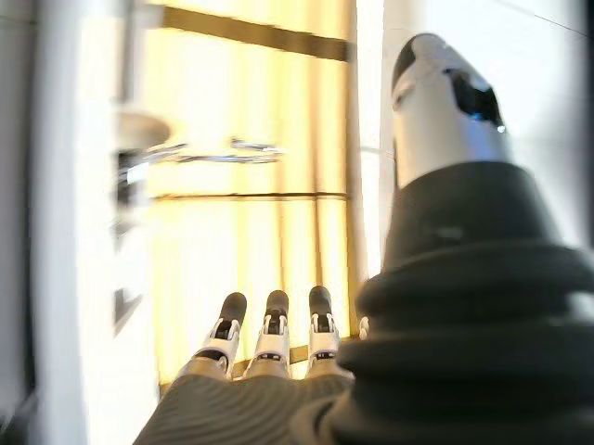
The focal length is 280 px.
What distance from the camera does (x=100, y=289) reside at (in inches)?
14.57

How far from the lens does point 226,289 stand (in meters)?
0.968

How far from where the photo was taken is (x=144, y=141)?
1.941ft

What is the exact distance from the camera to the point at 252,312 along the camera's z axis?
1.006 metres

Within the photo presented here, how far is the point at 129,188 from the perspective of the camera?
73.4 cm
